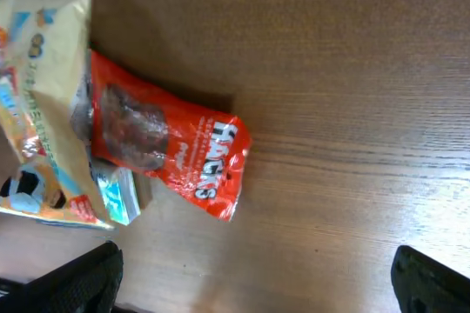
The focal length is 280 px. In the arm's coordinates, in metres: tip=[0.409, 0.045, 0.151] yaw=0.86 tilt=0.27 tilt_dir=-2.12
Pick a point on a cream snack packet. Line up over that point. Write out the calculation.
Cream snack packet: pixel (50, 192)
Going straight down, the gripper lands at: (309, 113)
Gap right in the image ≈ -0.207 m
Gap up in the image ≈ -0.065 m
Image right, in the arm's axes = (cos(yaw), sin(yaw)) = (cos(0.86), sin(0.86)) = (0.652, 0.758)
Image up, in the arm's axes = (-sin(yaw), cos(yaw)) = (-0.758, 0.652)
Move = gap right × image right + gap up × image up = -0.207 × (0.652, 0.758) + (-0.065) × (-0.758, 0.652) = (-0.086, -0.199) m
New position = tip + move = (0.409, 0.045) + (-0.086, -0.199) = (0.323, -0.154) m
Distance to move = √((-0.086)² + (-0.199)²) = 0.217 m
Lined up already (within 0.02 m)? 0.217 ≥ 0.02, so no
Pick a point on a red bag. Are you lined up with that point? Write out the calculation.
Red bag: pixel (182, 143)
Going straight down, the gripper lands at: (309, 113)
Gap right in the image ≈ -0.100 m
Gap up in the image ≈ -0.024 m
Image right, in the arm's axes = (cos(yaw), sin(yaw)) = (cos(0.86), sin(0.86)) = (0.652, 0.758)
Image up, in the arm's axes = (-sin(yaw), cos(yaw)) = (-0.758, 0.652)
Move = gap right × image right + gap up × image up = -0.100 × (0.652, 0.758) + (-0.024) × (-0.758, 0.652) = (-0.047, -0.091) m
New position = tip + move = (0.409, 0.045) + (-0.047, -0.091) = (0.362, -0.046) m
Distance to move = √((-0.047)² + (-0.091)²) = 0.102 m
Lined up (within 0.02 m)? 0.102 ≥ 0.02, so no
